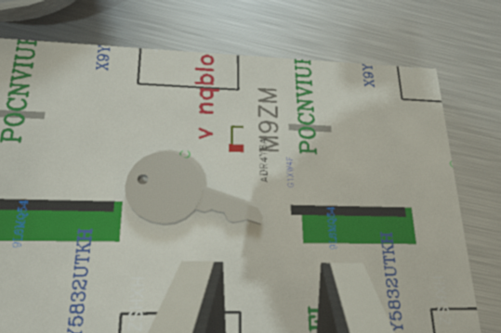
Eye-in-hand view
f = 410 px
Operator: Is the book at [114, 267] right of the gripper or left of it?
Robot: left
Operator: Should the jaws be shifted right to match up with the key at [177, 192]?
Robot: no
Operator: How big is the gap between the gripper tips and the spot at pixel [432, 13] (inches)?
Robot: 7.8in
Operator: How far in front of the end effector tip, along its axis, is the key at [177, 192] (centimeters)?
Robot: 5.7cm
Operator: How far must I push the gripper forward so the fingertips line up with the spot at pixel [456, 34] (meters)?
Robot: 0.154m
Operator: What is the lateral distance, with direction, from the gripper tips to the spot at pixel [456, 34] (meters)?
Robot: right by 0.097m
